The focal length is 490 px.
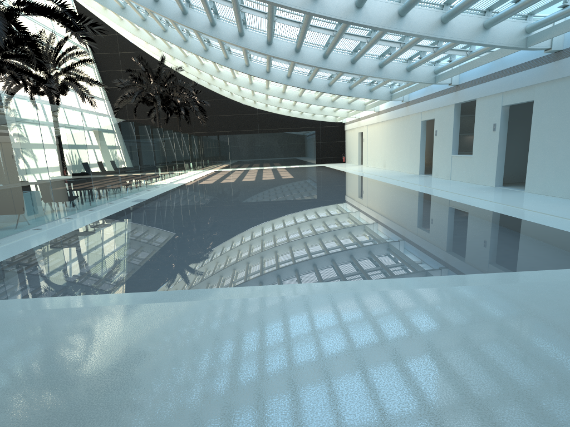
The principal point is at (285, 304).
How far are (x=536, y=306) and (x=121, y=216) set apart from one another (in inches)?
410

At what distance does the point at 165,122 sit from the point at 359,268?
37.3m

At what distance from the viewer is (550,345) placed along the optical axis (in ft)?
11.0

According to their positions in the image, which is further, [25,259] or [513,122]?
[513,122]

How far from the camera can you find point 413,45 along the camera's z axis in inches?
511

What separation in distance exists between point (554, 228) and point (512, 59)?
302 inches

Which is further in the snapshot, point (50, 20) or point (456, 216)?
point (50, 20)

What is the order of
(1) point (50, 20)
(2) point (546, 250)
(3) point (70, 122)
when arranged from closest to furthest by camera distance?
1. (2) point (546, 250)
2. (3) point (70, 122)
3. (1) point (50, 20)

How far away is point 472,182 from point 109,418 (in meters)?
15.9

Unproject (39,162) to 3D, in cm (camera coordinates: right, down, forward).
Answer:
(-549, -316, 1087)

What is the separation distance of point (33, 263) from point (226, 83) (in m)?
28.8

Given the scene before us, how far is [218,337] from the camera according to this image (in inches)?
148

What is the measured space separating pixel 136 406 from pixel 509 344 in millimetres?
2515

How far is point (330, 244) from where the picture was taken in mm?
7352

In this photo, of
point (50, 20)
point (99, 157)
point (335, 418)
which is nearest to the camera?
point (335, 418)

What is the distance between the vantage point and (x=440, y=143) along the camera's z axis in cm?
1884

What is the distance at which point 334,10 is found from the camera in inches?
413

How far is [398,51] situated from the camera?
14.0 meters

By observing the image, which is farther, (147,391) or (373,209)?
(373,209)

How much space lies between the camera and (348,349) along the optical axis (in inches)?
135

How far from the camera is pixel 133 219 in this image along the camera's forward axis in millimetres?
11420

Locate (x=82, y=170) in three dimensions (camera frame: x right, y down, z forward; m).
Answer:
(-5.58, -3.67, 13.39)

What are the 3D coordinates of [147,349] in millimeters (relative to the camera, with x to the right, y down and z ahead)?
(-1023, 340, 3602)
